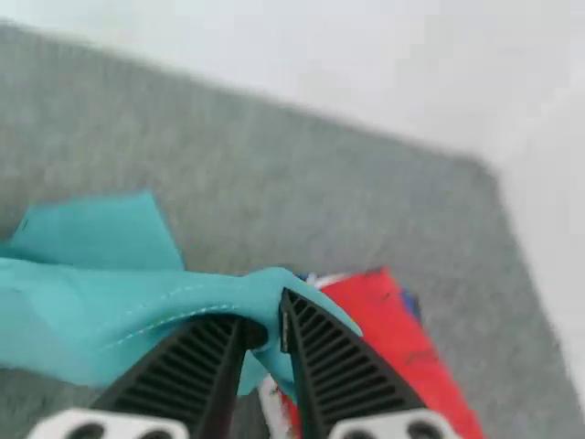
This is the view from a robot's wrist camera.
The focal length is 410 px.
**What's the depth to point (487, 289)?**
0.512 m

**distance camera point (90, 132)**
0.421 m

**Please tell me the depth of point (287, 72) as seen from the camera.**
0.565 m

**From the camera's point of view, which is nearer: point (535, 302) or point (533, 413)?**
point (533, 413)

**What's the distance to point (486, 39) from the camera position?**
0.532 m

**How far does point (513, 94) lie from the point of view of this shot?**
0.606 m

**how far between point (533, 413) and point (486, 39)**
0.449 m

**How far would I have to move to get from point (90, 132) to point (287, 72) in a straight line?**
0.267 m

